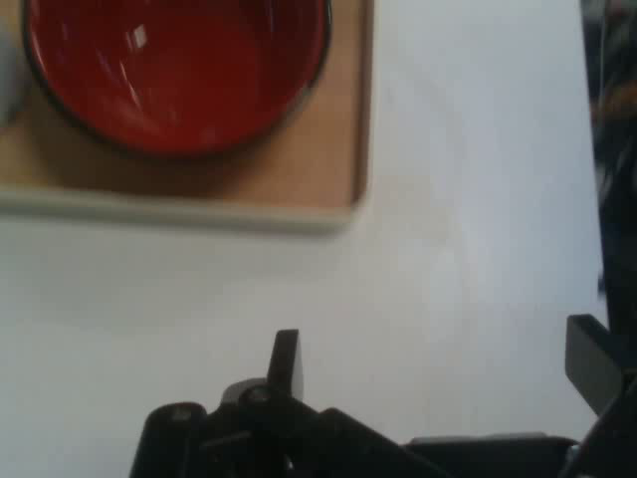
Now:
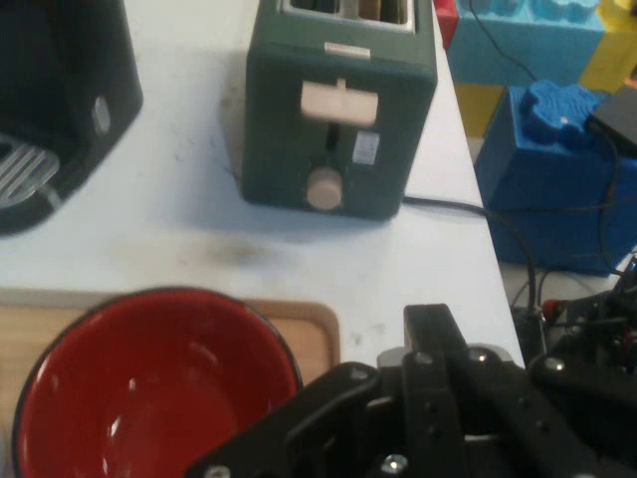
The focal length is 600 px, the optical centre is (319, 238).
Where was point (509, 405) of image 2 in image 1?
on the gripper
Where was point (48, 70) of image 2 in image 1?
out of view
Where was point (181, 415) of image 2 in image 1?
[201, 49]
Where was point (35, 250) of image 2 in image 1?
out of view
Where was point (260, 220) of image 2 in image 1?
out of view
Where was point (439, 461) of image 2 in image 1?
on the gripper
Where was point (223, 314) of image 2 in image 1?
out of view
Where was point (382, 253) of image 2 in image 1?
out of view
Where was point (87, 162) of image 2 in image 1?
out of view
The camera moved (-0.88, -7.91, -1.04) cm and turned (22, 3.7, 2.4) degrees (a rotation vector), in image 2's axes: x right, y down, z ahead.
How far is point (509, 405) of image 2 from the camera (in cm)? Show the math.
Same point in image 1: it moves with the camera, so can't triangulate
Depth ≈ 11.4 cm
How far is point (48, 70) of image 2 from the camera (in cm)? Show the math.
Same point in image 1: out of view, so can't triangulate
Depth ≈ 44.3 cm
